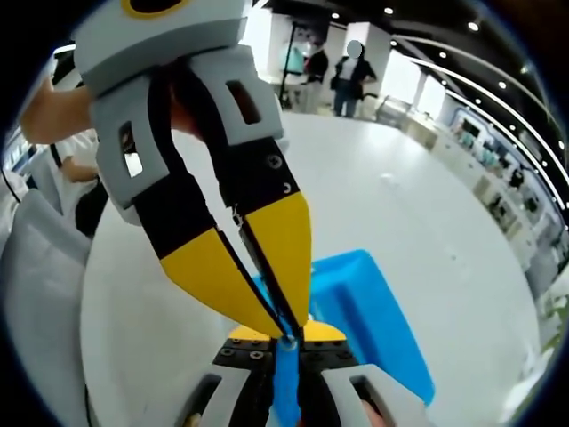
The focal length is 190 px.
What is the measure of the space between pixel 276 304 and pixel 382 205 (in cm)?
30.8

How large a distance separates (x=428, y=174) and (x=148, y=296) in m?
0.721

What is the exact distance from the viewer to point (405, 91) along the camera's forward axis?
2812 mm

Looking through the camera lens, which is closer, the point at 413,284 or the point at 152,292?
the point at 152,292

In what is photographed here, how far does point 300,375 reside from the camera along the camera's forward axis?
0.201 feet

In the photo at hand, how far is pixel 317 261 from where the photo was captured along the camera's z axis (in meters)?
0.158

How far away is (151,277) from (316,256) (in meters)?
0.202

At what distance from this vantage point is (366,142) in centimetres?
51.7

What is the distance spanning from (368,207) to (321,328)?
25.7 centimetres

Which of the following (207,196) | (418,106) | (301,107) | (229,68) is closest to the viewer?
(229,68)

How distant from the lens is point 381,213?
29.5cm

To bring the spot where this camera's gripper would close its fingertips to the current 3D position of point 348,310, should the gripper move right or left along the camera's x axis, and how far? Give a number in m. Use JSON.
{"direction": "right", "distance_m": 0.060}

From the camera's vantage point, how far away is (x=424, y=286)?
0.207 meters

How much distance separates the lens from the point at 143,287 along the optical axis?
0.161 metres

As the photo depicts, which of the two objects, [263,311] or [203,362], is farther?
[203,362]

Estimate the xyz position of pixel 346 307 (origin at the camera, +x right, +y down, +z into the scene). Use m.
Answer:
(0.062, 0.085, 0.179)

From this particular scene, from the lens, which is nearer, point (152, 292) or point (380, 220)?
point (152, 292)

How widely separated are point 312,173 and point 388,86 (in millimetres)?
4368

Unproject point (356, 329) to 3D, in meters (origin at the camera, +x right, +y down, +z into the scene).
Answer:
(0.070, 0.106, 0.162)

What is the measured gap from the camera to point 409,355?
10.7 centimetres

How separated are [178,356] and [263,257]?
0.531 ft

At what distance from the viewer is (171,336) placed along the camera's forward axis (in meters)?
0.136

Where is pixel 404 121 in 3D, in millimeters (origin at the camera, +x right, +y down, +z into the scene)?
(1638, -1460, 1946)

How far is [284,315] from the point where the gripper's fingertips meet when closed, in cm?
6.3

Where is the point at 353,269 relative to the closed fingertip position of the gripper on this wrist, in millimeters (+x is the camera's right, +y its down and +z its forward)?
(61, -18, 50)

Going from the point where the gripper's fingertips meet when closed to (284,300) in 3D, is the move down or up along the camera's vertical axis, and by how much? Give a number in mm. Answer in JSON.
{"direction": "up", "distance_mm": 35}

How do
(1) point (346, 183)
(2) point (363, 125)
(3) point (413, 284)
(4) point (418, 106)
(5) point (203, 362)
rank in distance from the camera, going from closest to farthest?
(5) point (203, 362), (3) point (413, 284), (1) point (346, 183), (2) point (363, 125), (4) point (418, 106)
